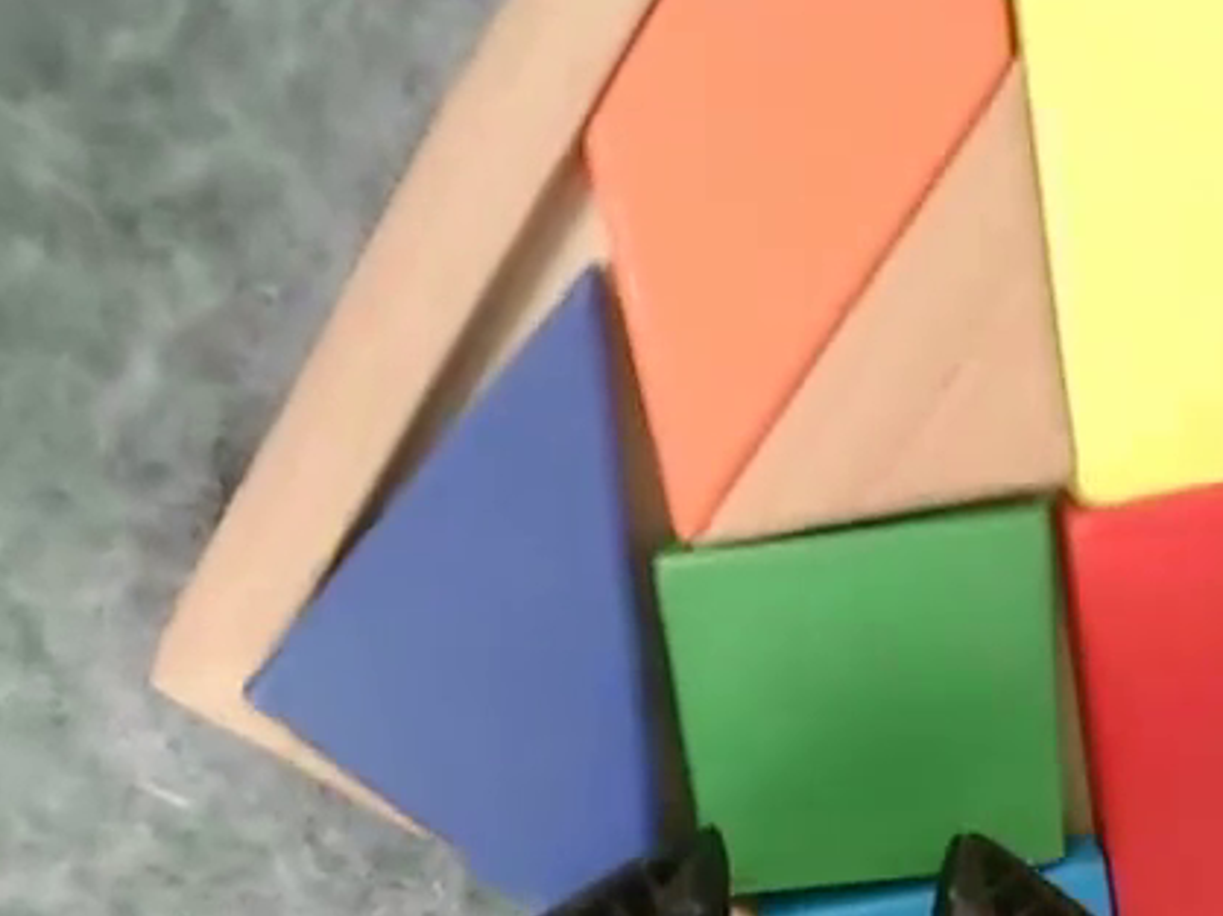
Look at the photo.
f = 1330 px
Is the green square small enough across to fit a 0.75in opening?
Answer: no
